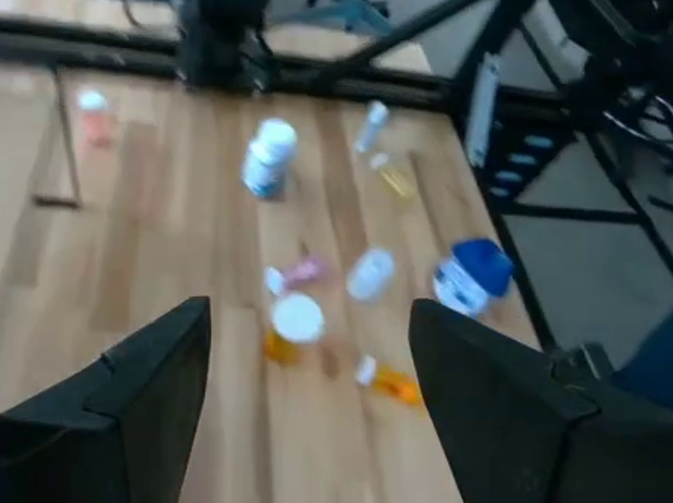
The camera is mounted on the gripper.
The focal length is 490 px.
### How far laterally do the gripper fingers have to travel to be aligned with the white bottle at <270, 150>? No need to be exact.
0.02m to the left

### The white bottle at <270, 150> — how far ahead of the fingertips along the approach axis? No need to be exact.
0.44m

